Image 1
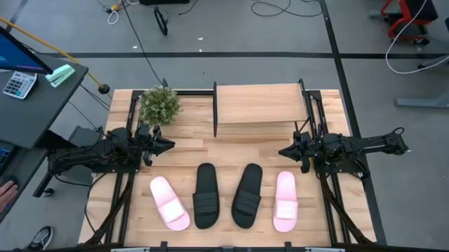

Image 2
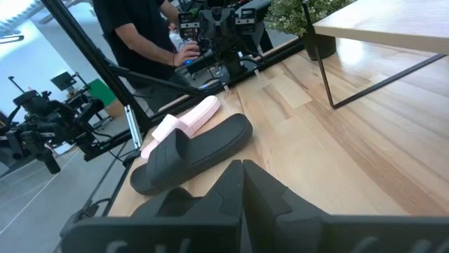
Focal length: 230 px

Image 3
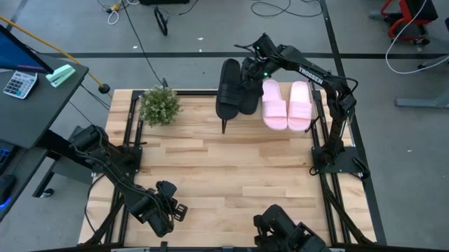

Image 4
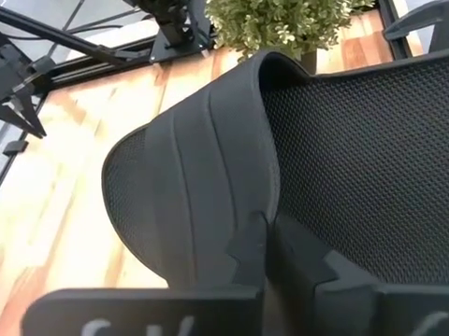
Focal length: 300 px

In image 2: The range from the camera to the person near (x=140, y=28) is 100 centimetres.
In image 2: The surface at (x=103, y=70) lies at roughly 71 centimetres from the camera.
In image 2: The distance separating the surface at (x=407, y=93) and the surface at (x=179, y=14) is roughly 47 centimetres.
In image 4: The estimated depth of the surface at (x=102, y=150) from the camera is 51 centimetres.
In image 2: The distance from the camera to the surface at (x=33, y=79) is 413 centimetres.
